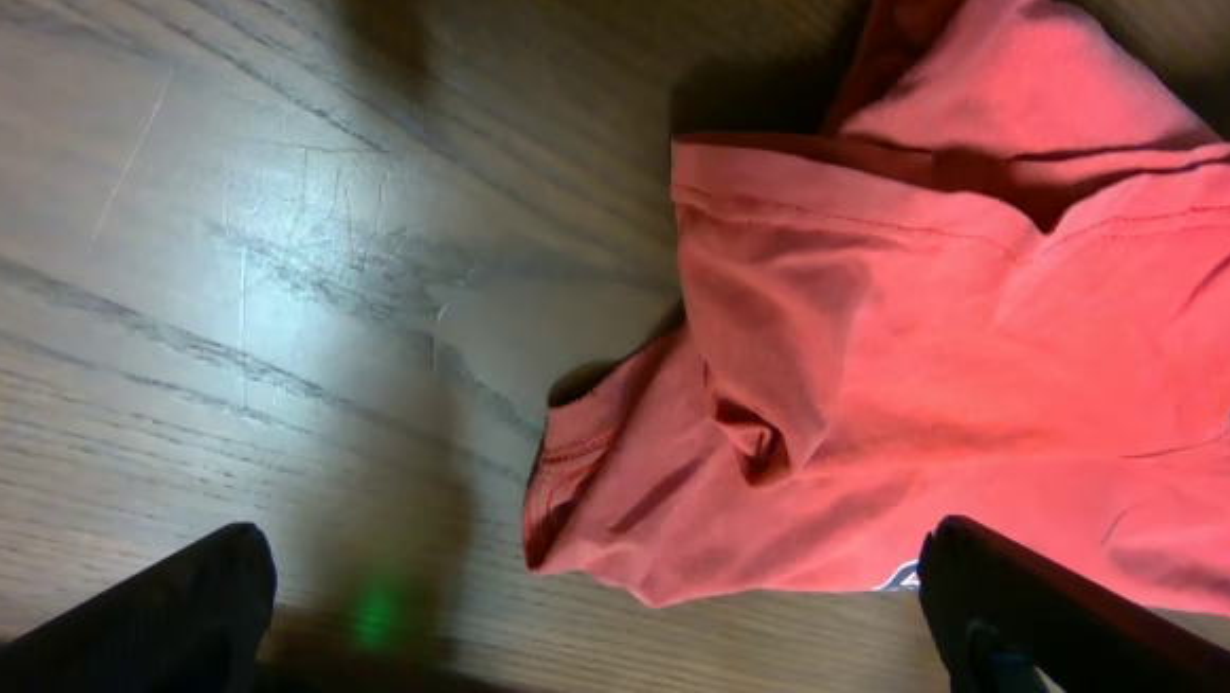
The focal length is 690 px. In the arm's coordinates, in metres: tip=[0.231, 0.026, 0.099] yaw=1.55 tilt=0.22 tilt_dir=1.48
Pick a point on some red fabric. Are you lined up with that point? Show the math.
Red fabric: at (934, 361)
Spot straight below the gripper: (506, 255)
Offset right in the picture ≈ 0.138 m
Offset up in the picture ≈ -0.042 m
Picture right, in the arm's axes = (cos(yaw), sin(yaw)) = (cos(1.55), sin(1.55)) = (0.021, 1.000)
Picture up, in the arm's axes = (-sin(yaw), cos(yaw)) = (-1.000, 0.021)
Move = offset right × picture right + offset up × picture up = 0.138 × (0.021, 1.000) + (-0.042) × (-1.000, 0.021) = (0.045, 0.137) m
New position = tip + move = (0.231, 0.026) + (0.045, 0.137) = (0.276, 0.163) m
Distance to move = √(0.045² + 0.137²) = 0.144 m
Lined up (within 0.02 m)? 0.144 ≥ 0.02, so no
